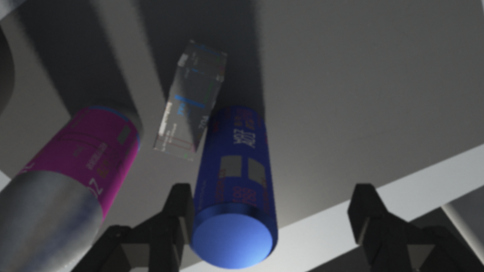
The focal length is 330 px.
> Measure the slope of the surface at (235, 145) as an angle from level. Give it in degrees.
90
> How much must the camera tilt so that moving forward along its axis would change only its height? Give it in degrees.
29
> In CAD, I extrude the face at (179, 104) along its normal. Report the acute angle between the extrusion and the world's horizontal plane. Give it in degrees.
90
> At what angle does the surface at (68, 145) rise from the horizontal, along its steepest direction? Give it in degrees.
90
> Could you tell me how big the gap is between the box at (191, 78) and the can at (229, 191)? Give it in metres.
0.005
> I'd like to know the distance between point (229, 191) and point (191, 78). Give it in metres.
0.078
